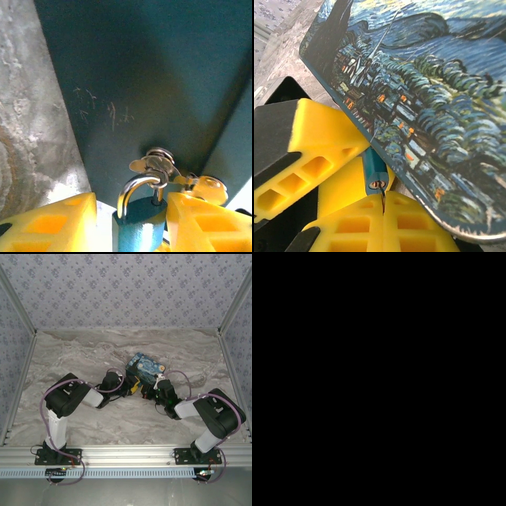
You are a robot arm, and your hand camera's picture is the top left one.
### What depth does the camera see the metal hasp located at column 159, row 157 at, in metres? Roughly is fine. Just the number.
0.08

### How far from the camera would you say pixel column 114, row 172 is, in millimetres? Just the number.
112

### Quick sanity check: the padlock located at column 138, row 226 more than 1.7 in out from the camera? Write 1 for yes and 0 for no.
1

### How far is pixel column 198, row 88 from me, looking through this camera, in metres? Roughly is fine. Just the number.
0.06

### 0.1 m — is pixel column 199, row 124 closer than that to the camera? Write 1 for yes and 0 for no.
1

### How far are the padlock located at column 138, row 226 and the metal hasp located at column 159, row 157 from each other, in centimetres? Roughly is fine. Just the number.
3

